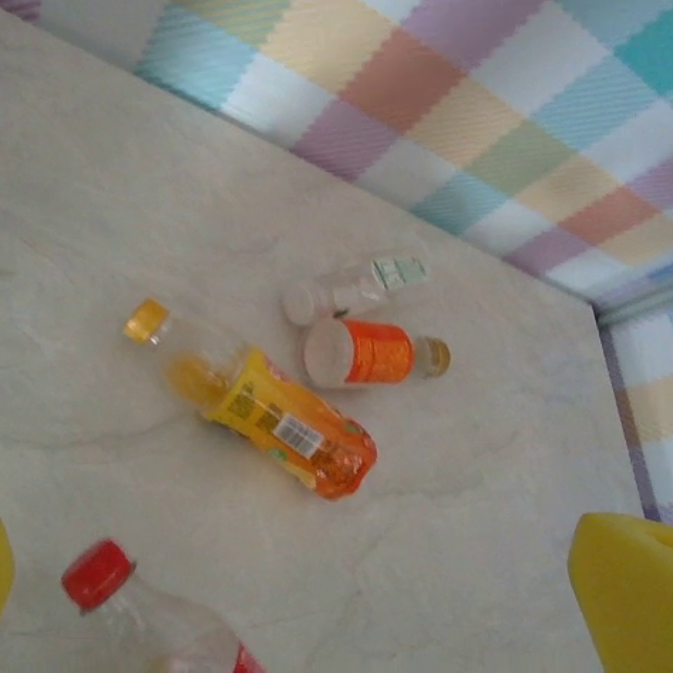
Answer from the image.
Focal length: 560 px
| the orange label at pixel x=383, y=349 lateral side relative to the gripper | right |
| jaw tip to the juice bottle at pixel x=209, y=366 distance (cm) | 31.6 |
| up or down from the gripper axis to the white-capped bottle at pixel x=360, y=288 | down |
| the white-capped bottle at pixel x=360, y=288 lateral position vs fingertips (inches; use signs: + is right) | +2.6 |
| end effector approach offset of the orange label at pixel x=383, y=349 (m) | 0.344 |
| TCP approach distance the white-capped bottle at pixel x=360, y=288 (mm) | 395 |
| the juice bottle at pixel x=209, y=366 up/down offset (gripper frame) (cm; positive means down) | +12.6 |
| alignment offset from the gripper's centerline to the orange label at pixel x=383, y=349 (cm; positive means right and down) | [+8.2, +14.4] |
